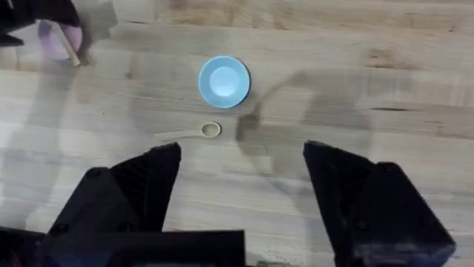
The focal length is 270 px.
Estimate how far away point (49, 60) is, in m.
0.45
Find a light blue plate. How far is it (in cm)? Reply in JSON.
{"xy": [224, 76], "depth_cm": 41.5}
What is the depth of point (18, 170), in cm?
48.4
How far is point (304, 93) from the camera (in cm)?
40.7
